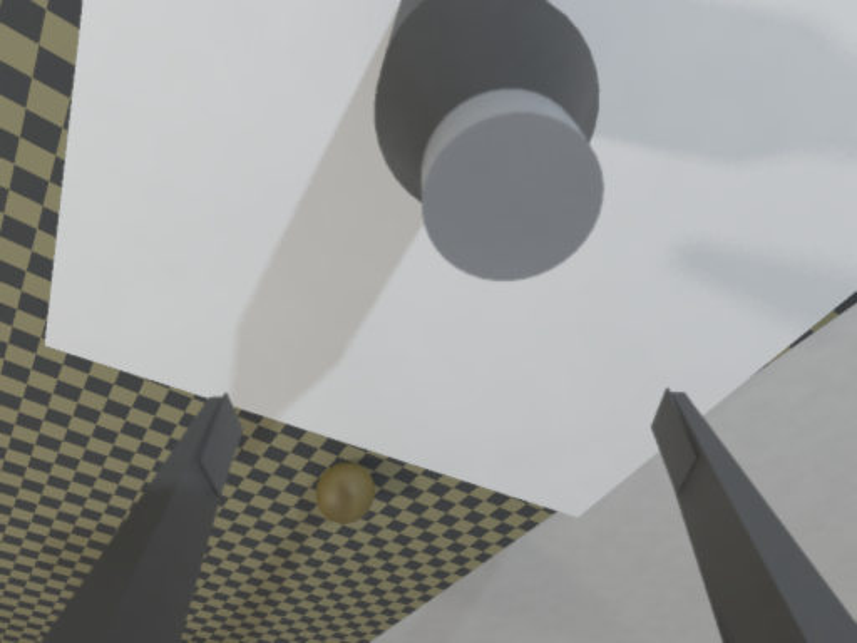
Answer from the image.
In image terms, is the ball left of the end effector? (yes/no) yes
distance gripper fingertips→the bottle? Reply in plain English. Approximately 6.3 cm.
depth of the ball
Reply in plain English. The depth is 34.3 cm.
